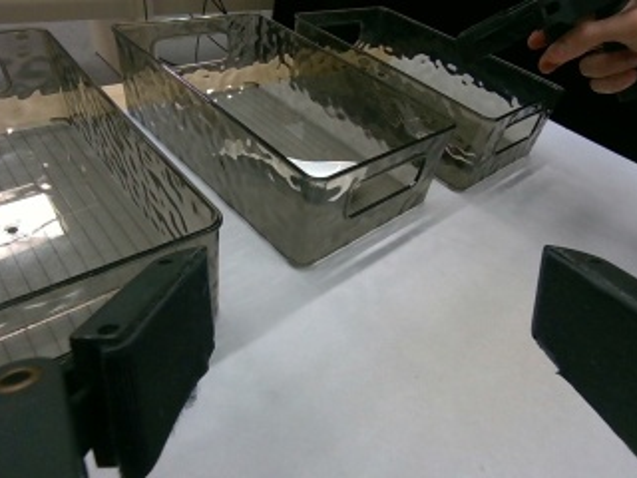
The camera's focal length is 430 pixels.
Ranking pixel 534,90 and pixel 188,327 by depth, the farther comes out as pixel 534,90.
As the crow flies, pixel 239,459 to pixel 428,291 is 16.3 centimetres.
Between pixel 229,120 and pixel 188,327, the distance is 22.3 centimetres.
